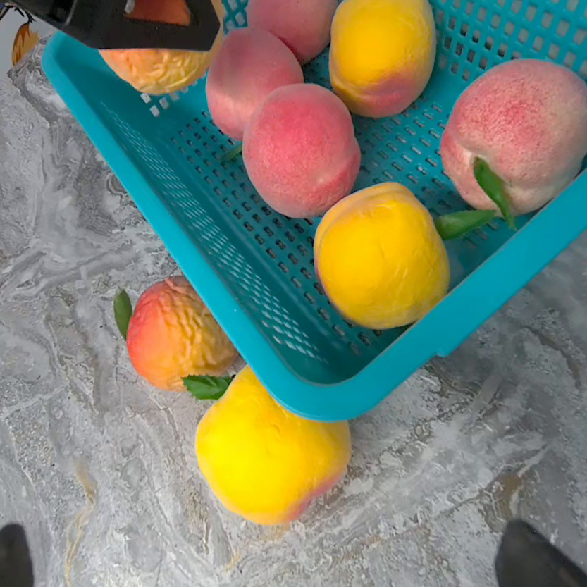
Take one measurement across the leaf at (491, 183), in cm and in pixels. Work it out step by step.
Physical size: about 3.6 cm
Opposite edges: (474, 160), (514, 215)
Size in the image = sqrt((514 - 474)^2 + (215 - 160)^2) = 68 px
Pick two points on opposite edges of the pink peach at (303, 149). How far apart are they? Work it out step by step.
Physical size: about 6.9 cm
Opposite edges: (246, 166), (354, 135)
Size in the image = sqrt((354 - 246)^2 + (166 - 135)^2) = 112 px
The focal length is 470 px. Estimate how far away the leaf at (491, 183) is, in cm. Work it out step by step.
Distance = focal length * physical size / size in the image = 470 * 3.6 / 68 = 24.9 cm
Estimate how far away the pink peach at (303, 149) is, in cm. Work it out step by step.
Distance = focal length * physical size / size in the image = 470 * 6.9 / 112 = 29.0 cm
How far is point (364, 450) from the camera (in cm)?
27.9
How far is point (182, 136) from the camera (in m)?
0.42
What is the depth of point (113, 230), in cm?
40.5
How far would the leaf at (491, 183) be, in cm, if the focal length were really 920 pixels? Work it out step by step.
Distance = focal length * physical size / size in the image = 920 * 3.6 / 68 = 48.7 cm
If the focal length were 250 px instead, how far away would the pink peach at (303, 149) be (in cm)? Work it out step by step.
Distance = focal length * physical size / size in the image = 250 * 6.9 / 112 = 15.4 cm
